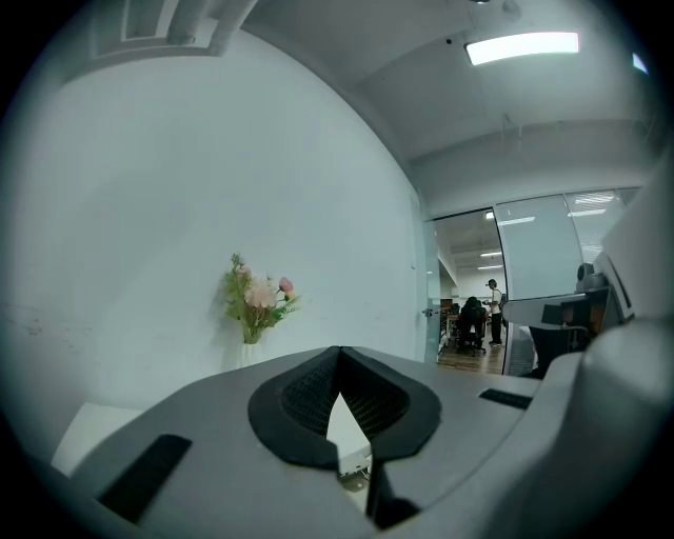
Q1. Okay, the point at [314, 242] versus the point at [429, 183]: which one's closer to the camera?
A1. The point at [314, 242]

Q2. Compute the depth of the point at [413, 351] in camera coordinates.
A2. 1.28m

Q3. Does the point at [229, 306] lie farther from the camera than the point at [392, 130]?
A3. No

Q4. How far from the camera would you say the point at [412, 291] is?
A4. 1.33m

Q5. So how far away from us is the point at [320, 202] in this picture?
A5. 0.63m

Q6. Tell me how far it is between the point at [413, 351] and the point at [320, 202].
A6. 1.43m

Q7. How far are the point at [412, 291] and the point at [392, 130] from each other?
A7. 2.18m

